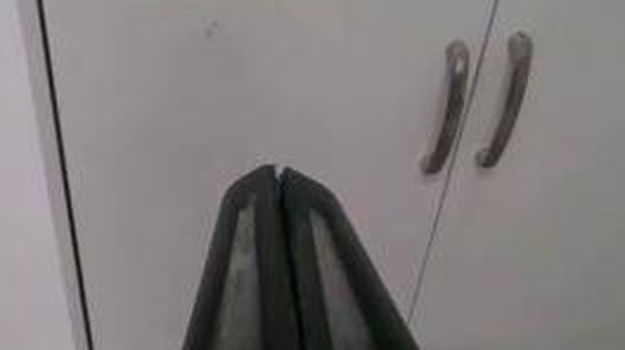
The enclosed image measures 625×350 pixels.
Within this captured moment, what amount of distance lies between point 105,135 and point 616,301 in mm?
478

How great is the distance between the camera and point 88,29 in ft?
1.271

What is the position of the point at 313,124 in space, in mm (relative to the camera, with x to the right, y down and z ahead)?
(-1, -30, 473)

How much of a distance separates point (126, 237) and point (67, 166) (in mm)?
69

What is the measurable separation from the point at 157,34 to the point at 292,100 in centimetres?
9.2

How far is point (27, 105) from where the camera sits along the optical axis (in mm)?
737

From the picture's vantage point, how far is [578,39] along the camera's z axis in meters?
0.495

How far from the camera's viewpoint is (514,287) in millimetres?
642

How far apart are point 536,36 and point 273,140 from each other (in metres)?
0.166

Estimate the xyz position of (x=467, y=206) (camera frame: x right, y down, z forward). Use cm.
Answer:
(10.6, 2.3, 56.2)

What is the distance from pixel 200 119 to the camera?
1.458ft

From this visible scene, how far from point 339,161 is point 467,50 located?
3.93 inches

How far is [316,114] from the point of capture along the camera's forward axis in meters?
0.469

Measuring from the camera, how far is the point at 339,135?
0.486 meters

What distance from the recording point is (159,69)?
16.33 inches

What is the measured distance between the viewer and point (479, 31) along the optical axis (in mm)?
469

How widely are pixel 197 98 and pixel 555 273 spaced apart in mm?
352

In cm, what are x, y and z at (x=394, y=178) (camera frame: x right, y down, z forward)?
(5.2, 0.3, 52.4)
